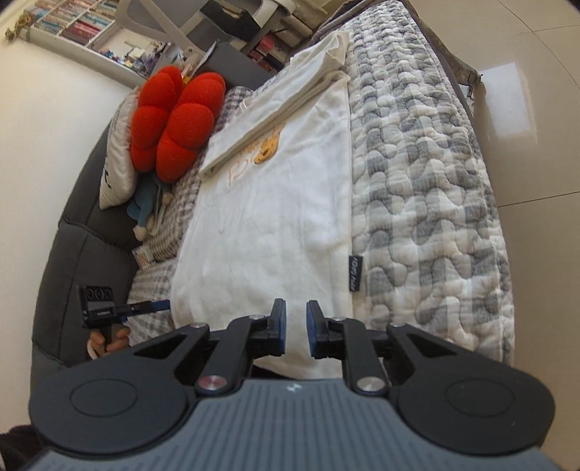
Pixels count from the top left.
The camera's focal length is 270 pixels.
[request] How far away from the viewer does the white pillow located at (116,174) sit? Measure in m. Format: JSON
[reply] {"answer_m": 0.708}
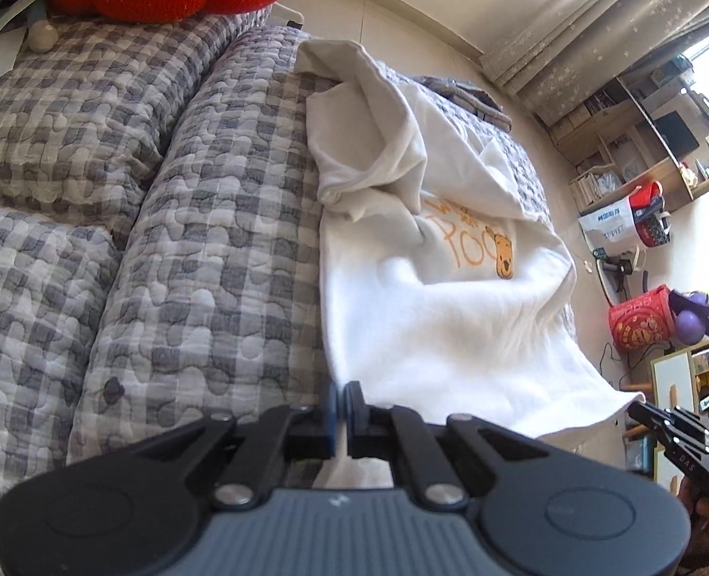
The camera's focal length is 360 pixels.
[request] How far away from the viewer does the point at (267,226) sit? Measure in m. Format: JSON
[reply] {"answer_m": 0.257}
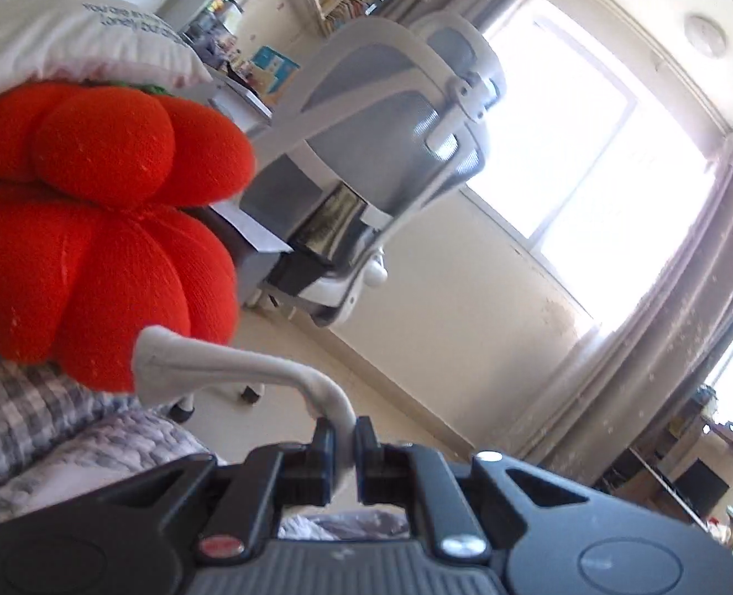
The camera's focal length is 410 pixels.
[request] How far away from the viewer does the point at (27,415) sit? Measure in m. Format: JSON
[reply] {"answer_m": 0.245}
